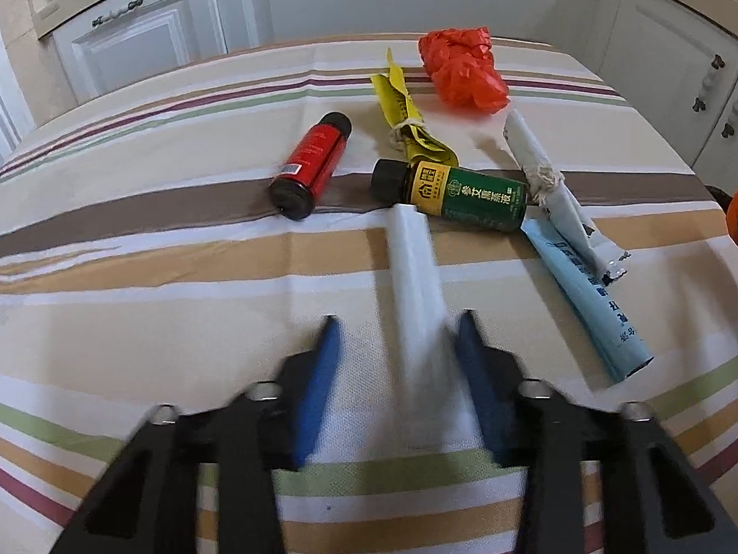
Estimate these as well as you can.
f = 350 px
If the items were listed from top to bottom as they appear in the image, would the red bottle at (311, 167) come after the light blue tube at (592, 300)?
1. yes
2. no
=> 2
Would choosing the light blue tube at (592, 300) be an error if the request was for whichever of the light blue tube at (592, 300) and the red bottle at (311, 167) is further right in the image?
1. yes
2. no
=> 2
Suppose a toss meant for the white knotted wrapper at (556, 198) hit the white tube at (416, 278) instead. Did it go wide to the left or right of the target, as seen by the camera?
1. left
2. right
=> 1
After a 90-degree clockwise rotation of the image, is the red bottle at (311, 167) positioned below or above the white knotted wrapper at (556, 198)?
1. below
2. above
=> 2
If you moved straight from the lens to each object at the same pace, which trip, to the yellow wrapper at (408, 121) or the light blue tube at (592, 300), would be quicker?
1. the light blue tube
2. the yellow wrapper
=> 1
